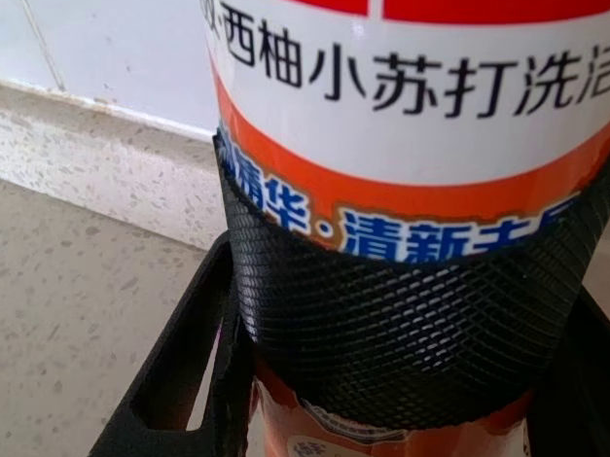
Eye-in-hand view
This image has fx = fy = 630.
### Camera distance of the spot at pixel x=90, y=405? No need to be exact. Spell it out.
One hundred ninety-seven millimetres.

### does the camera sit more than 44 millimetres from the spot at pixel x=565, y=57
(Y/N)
Y.

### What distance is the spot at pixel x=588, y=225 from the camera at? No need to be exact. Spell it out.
Seventy-seven millimetres.

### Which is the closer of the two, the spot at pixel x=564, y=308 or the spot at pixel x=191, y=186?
The spot at pixel x=564, y=308.

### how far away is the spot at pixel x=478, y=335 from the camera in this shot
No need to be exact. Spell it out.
Seventy-nine millimetres.

